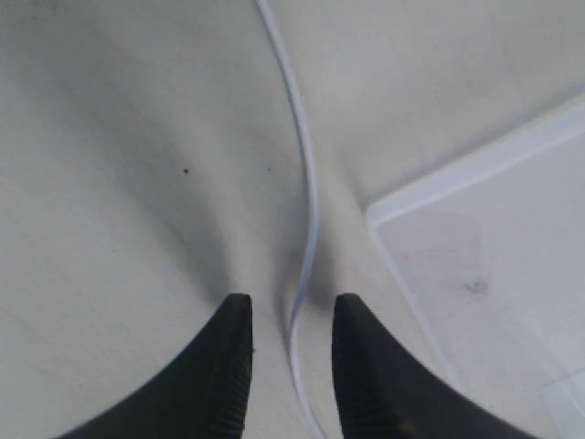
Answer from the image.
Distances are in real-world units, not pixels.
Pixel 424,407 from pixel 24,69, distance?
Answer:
Roughly 4.7 inches
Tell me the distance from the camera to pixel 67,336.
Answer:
Roughly 5.2 inches
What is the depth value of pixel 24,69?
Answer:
Roughly 4.5 inches
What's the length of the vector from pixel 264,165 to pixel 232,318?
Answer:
Roughly 1.6 inches
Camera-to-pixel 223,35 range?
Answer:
Roughly 4.4 inches
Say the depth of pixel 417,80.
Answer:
Roughly 4.5 inches
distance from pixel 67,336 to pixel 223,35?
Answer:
Roughly 3.8 inches
